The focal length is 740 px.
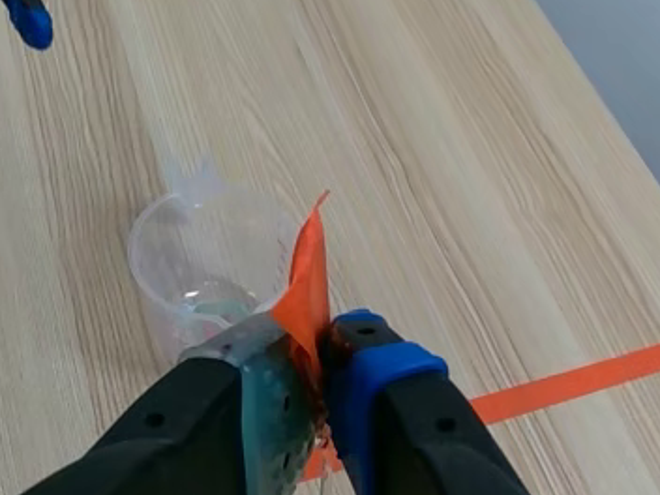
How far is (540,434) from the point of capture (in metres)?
0.467

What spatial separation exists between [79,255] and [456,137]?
12.10 inches

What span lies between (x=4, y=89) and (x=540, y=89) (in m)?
0.438

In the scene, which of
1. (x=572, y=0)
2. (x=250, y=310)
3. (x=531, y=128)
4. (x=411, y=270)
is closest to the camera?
(x=250, y=310)

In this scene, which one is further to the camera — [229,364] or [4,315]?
[4,315]

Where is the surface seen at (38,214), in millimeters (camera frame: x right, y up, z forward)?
(-196, 21, 517)

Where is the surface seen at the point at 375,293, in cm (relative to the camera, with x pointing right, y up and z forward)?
(3.3, -3.3, 51.4)

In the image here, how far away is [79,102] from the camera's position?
58.0 centimetres

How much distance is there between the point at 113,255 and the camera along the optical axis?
1.657 feet

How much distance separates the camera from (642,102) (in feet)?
3.300

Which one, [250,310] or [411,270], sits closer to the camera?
[250,310]

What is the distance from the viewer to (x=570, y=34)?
0.971 m

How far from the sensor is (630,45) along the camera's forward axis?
95.3 centimetres

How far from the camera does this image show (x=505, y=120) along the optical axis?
632 mm

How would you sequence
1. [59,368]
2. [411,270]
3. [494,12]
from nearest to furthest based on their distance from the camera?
[59,368] → [411,270] → [494,12]

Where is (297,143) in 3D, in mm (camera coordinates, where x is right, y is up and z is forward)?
(-24, 79, 586)

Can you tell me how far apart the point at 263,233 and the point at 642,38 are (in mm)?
663

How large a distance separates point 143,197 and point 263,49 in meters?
0.183

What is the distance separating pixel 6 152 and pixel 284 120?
0.201m

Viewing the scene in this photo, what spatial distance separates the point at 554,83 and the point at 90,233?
0.419 meters

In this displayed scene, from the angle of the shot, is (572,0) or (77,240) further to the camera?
(572,0)

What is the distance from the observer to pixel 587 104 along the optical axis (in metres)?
0.658

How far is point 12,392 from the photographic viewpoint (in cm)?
44.2
